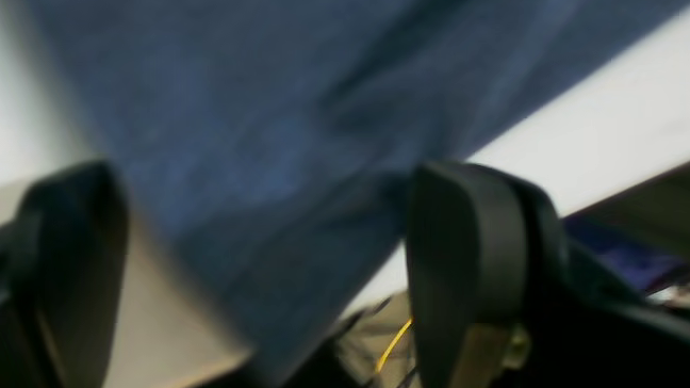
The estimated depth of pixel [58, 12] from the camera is 10.5 centimeters.
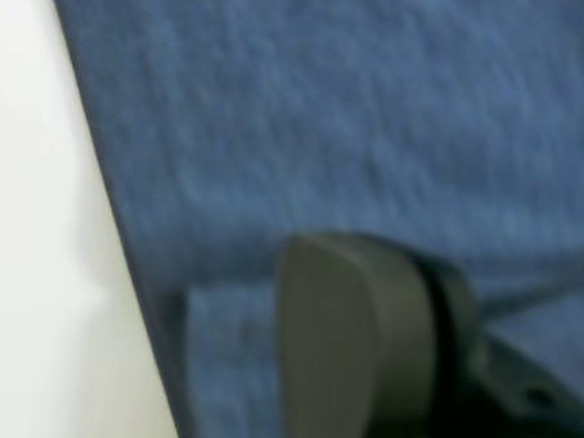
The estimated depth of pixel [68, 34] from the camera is 20.1 centimeters.
